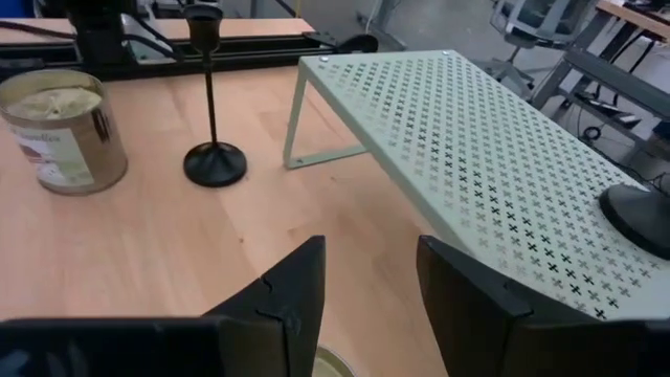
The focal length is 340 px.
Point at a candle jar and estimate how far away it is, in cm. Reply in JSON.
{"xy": [54, 104], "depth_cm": 28.9}
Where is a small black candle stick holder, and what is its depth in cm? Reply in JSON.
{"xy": [215, 161], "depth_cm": 36.6}
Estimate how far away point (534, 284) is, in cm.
18.8
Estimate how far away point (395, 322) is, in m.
0.30
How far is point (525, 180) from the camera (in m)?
0.25
